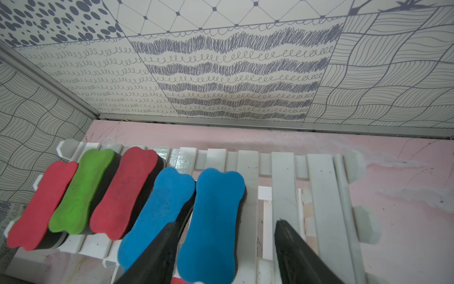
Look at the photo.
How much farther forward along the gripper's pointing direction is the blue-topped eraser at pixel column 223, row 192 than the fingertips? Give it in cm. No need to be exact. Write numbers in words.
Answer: Three centimetres.
